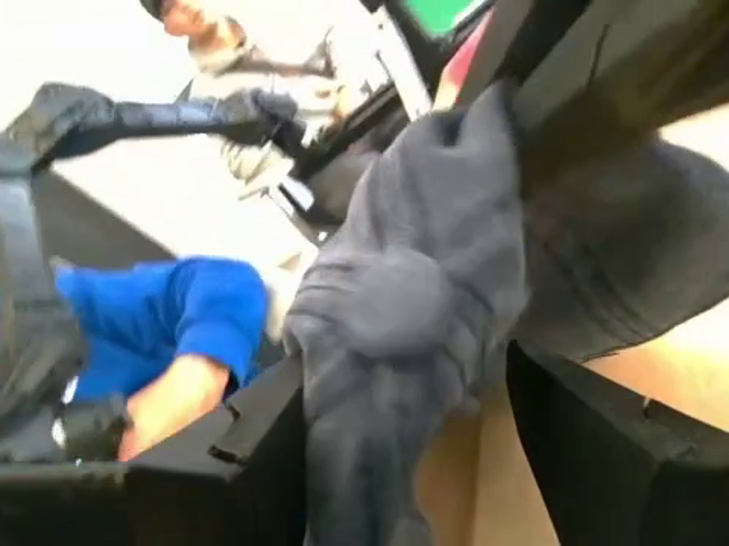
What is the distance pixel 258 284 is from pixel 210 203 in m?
1.518

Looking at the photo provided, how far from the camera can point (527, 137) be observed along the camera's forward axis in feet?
0.307

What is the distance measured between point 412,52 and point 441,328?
1.930ft

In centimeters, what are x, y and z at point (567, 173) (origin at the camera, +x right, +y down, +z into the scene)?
(4.3, -2.1, 10.3)

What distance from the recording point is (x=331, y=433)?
8.1 centimetres

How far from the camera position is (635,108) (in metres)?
0.088

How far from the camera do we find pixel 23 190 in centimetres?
46.8

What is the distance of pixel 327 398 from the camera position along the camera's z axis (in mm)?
82

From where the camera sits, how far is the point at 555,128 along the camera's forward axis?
0.091 m

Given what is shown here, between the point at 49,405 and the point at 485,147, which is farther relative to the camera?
the point at 49,405

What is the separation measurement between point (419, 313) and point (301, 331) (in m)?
0.022

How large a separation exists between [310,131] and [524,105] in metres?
0.689

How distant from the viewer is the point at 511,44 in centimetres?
9.8

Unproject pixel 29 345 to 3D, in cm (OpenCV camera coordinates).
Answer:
(-28.2, 6.1, 41.6)

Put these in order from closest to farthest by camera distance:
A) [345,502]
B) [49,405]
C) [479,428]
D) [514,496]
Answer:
[345,502] → [514,496] → [479,428] → [49,405]

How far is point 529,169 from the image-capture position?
10.0cm

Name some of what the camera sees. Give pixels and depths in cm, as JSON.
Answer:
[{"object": "crown cloth", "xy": [386, 378], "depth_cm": 8.2}]

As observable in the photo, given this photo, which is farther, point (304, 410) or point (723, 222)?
point (723, 222)
